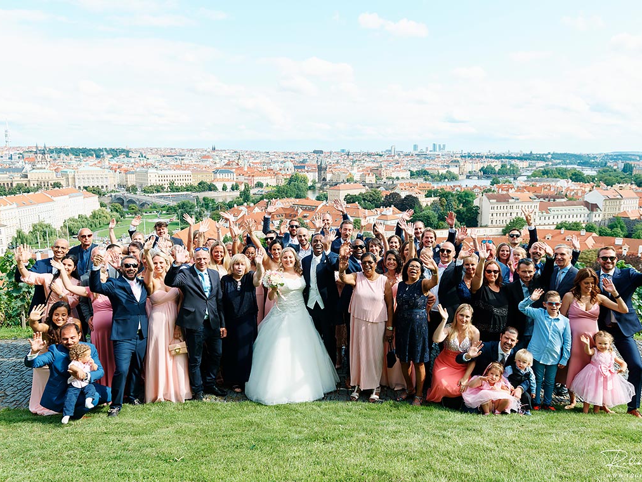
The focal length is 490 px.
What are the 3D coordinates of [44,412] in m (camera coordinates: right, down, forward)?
(-2.88, 1.79, 5.14)

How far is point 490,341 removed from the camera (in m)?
5.26

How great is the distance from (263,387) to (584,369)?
11.4 ft

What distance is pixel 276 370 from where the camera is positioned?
5447 millimetres

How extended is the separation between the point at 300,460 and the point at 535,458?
1.86m

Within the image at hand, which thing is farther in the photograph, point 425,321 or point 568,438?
point 425,321

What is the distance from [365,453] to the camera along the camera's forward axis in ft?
13.0

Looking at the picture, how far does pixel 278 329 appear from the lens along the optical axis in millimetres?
5623

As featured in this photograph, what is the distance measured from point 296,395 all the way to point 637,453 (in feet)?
10.5

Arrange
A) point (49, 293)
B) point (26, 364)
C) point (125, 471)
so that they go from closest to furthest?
point (125, 471) < point (26, 364) < point (49, 293)

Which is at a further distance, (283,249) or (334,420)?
(283,249)

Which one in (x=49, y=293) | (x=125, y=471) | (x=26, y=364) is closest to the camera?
(x=125, y=471)

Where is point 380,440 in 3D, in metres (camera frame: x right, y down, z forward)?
(0.52, 1.74, 4.22)

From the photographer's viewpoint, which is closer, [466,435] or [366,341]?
[466,435]

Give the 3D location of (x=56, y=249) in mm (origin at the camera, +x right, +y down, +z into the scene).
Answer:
(-3227, 102, 6013)

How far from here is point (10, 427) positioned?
4.79 meters

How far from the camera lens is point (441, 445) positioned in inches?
160

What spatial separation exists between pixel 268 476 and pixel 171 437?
118 centimetres

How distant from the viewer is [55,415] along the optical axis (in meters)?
5.07

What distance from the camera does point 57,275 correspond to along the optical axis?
594 cm

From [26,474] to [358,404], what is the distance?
307 centimetres

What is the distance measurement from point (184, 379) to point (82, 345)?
3.86 feet

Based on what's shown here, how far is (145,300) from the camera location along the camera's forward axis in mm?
5276
